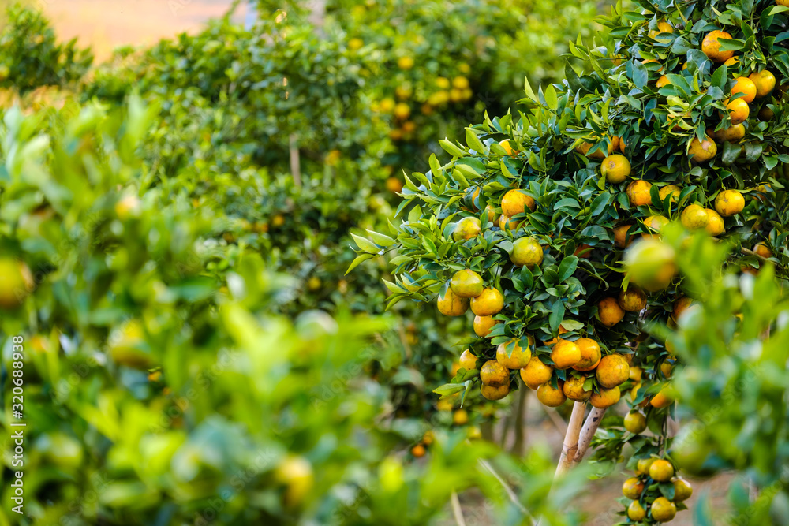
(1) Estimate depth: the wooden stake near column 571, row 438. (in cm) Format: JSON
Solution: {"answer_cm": 172}
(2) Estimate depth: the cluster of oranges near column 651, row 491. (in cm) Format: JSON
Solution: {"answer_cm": 188}
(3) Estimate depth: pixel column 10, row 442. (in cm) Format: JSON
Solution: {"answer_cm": 112}
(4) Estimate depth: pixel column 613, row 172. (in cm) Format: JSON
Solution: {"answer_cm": 160}
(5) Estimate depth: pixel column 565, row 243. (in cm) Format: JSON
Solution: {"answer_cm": 158}
